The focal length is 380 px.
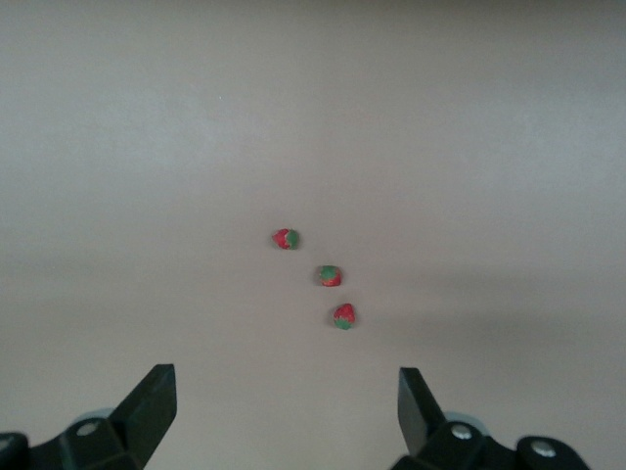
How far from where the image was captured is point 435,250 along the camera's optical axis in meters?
0.569

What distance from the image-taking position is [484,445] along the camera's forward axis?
10.0 centimetres

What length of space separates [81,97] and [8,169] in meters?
0.163

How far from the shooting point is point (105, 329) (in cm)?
60.6

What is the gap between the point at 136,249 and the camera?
585 mm

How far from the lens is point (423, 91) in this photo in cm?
53.6

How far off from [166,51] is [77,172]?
22.7 cm

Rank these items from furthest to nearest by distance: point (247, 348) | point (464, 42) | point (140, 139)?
point (247, 348) > point (140, 139) > point (464, 42)

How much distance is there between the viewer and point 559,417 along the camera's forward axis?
59.8 centimetres

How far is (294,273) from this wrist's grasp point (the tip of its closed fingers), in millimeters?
420

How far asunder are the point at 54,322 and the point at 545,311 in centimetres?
77.6

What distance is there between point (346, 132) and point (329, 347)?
329 mm

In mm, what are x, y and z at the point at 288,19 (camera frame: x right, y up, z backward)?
(-39, 305, -528)

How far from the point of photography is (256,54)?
1.759 feet

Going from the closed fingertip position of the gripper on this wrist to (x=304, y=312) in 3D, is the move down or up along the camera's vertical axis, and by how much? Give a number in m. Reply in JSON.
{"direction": "down", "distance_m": 0.059}

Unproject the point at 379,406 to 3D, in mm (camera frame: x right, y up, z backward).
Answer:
(102, -275, -608)

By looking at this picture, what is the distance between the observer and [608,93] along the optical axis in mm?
527

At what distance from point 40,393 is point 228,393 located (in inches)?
12.49

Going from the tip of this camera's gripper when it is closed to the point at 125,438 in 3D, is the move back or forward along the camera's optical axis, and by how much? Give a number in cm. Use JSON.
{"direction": "back", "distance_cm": 5.1}

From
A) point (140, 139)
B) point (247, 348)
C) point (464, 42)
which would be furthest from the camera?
point (247, 348)

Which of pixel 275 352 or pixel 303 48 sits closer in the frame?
pixel 303 48

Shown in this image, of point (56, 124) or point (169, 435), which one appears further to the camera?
point (169, 435)

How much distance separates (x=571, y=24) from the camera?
516mm

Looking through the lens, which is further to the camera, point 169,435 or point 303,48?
point 169,435

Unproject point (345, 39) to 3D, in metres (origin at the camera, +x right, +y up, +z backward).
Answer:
(0.043, 0.277, -0.529)

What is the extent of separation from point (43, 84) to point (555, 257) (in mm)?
802

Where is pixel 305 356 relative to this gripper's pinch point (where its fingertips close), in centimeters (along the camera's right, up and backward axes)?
(-0.5, -13.1, -43.7)
